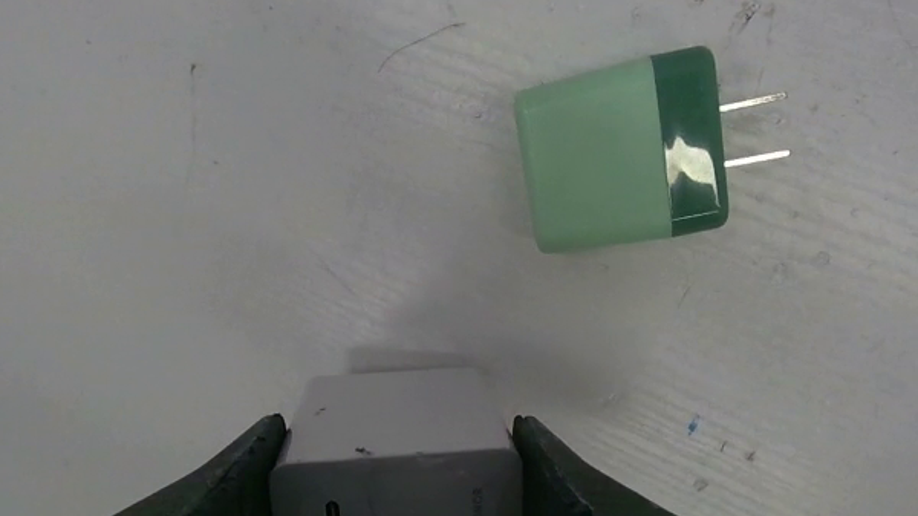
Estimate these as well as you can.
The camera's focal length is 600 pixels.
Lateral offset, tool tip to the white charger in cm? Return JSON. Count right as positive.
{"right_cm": -0.1}

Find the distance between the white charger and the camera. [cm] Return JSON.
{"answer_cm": 12.5}

